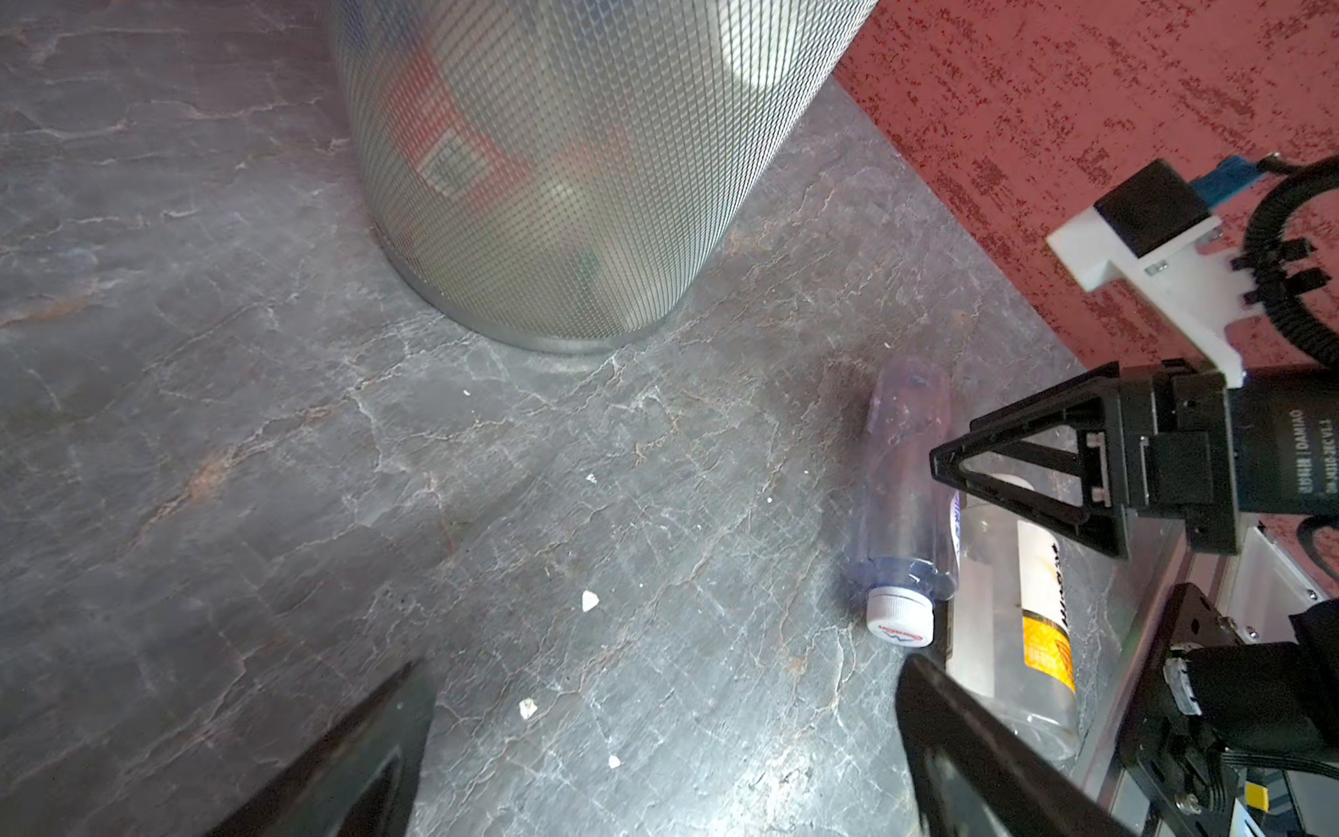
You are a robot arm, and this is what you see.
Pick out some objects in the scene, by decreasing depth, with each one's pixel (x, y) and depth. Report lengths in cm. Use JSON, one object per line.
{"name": "clear plastic bottle", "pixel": [902, 556], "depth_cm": 26.2}
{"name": "clear plastic bottle", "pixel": [1011, 649], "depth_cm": 24.9}
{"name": "silver mesh trash bin", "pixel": [549, 175], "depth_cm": 19.0}

